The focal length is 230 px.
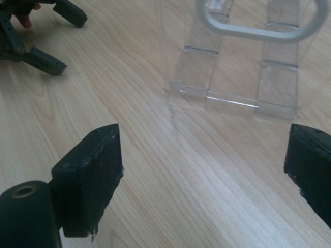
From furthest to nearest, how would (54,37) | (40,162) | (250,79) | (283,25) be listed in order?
(54,37) → (283,25) → (250,79) → (40,162)

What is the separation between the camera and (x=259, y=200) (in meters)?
0.187

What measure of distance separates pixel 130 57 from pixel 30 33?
0.542ft

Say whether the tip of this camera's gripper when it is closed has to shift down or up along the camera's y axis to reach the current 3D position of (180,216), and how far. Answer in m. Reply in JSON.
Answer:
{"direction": "down", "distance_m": 0.072}

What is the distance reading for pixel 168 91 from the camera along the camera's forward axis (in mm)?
259

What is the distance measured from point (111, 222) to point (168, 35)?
0.243 metres

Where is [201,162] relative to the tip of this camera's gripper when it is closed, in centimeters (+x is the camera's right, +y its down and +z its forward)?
(1.6, 3.0, 10.0)

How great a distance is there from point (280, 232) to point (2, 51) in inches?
12.36

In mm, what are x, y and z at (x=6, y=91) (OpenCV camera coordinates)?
(-191, -39, 286)

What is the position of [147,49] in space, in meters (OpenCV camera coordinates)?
(-0.023, -0.098, 0.300)

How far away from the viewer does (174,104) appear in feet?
0.820

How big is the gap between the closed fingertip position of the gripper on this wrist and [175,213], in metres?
0.106

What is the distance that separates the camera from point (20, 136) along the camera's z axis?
0.248 meters

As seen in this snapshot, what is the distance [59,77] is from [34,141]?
0.292 feet

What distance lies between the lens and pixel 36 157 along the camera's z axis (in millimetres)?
233

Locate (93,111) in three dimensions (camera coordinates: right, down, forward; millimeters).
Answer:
(-79, -14, 256)

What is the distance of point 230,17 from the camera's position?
0.319m

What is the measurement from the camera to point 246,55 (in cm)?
27.8

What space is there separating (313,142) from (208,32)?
267 millimetres

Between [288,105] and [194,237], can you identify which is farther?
[288,105]

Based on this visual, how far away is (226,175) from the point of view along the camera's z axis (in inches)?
7.96

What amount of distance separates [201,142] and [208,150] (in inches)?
0.44

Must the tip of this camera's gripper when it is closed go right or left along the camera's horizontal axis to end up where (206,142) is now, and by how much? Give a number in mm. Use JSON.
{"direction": "right", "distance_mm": 23}

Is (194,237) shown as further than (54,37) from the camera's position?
No

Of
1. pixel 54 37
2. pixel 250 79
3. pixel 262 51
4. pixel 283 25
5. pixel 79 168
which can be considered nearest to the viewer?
pixel 79 168

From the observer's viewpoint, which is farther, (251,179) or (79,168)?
(251,179)

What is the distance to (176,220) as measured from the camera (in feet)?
0.615
